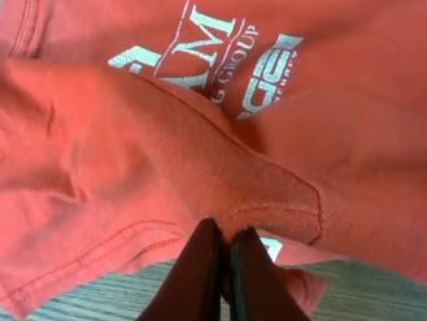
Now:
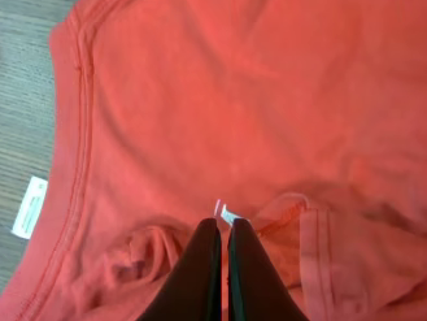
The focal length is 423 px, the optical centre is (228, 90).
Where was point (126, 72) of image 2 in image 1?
out of view
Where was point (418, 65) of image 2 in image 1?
out of view
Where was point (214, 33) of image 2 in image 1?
out of view
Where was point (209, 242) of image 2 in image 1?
on the gripper
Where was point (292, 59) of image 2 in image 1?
out of view
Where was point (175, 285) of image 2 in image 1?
on the gripper
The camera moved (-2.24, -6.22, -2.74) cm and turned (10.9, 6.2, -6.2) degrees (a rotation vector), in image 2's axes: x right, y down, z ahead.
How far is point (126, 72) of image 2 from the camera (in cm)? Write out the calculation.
Same point in image 1: out of view, so can't triangulate
Estimated depth ≈ 25.4 cm
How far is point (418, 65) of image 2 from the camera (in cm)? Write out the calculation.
Same point in image 1: out of view, so can't triangulate
Estimated depth ≈ 26.2 cm
